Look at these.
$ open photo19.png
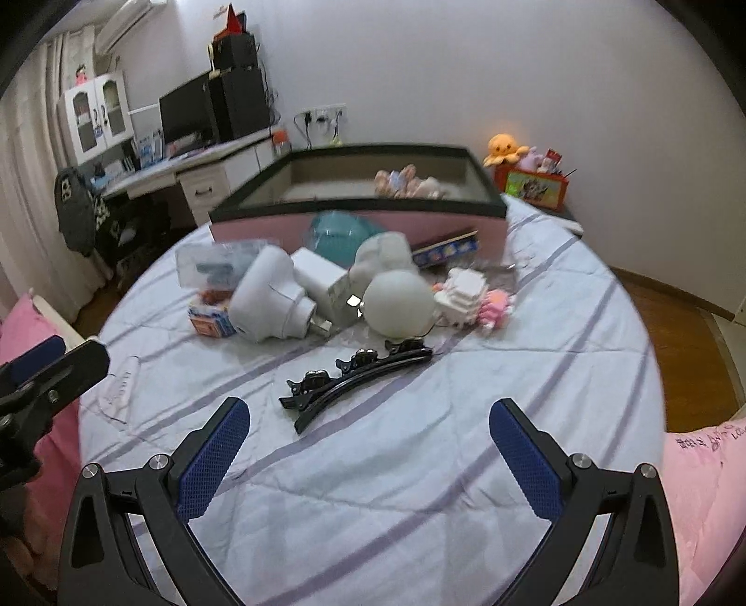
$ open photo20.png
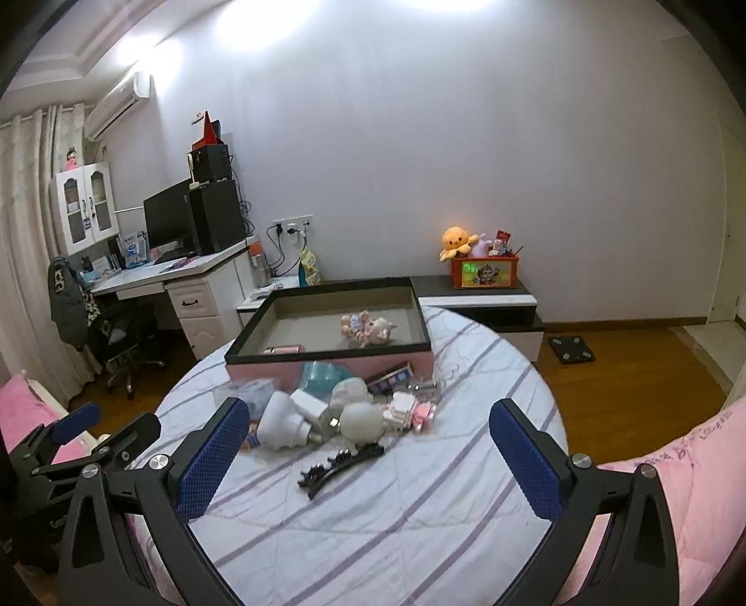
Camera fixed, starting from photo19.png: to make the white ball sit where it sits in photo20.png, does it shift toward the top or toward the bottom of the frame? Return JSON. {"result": "toward the bottom"}
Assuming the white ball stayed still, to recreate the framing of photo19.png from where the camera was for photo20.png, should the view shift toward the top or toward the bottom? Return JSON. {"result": "toward the bottom"}
